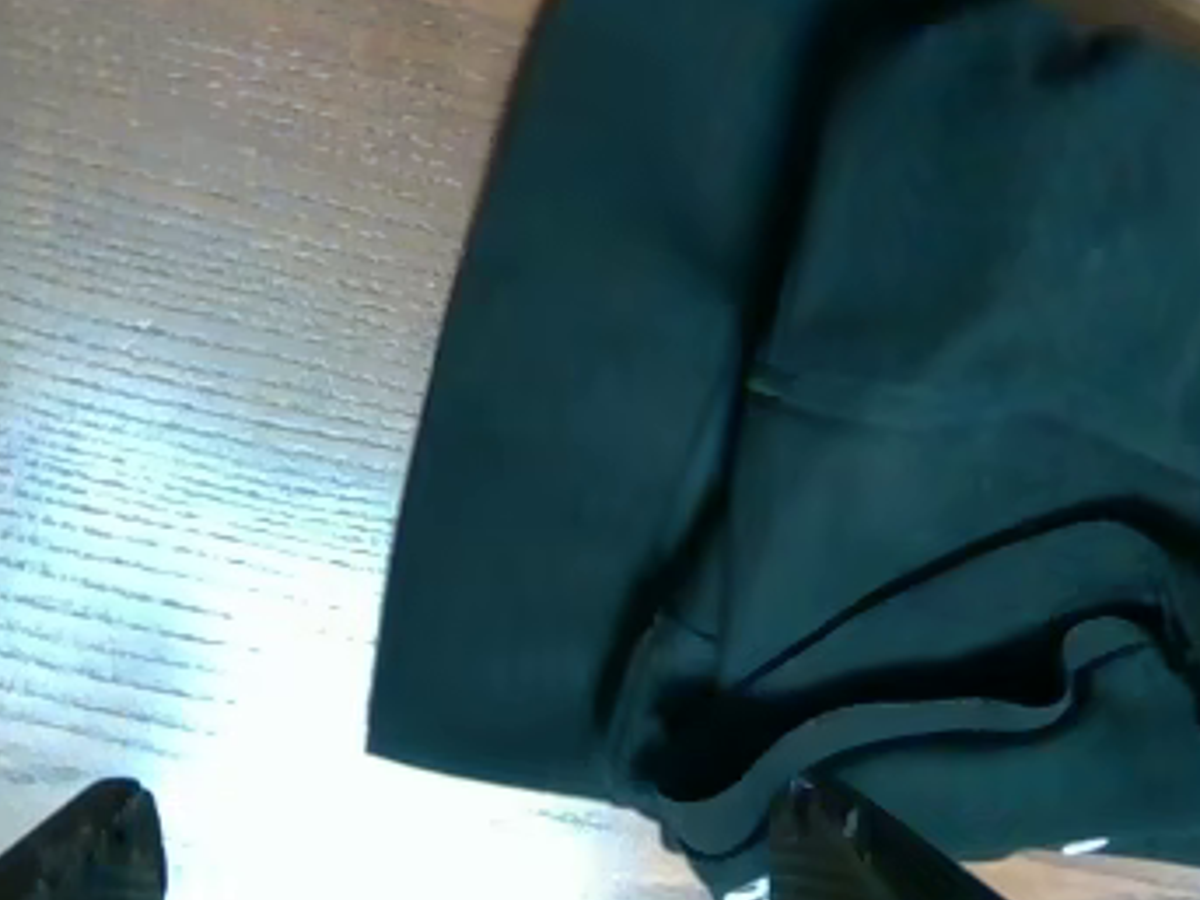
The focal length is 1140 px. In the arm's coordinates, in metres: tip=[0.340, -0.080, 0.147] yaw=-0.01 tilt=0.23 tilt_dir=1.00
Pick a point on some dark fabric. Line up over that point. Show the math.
Dark fabric: pixel (1002, 355)
Going straight down, the gripper lands at: (372, 401)
Gap right in the image ≈ 0.136 m
Gap up in the image ≈ 0.011 m
Image right, in the arm's axes = (cos(yaw), sin(yaw)) = (cos(-0.01), sin(-0.01)) = (1.000, -0.010)
Image up, in the arm's axes = (-sin(yaw), cos(yaw)) = (0.010, 1.000)
Move = gap right * image right + gap up * image up = 0.136 * (1.000, -0.010) + 0.011 * (0.010, 1.000) = (0.136, 0.010) m
Target = tip + move = (0.340, -0.080) + (0.136, 0.010) = (0.476, -0.070) m
Length of the move = sqrt(0.136^2 + 0.010^2) = 0.136 m
Lined up to begin with (within 0.02 m)? 0.136 >= 0.02, so no
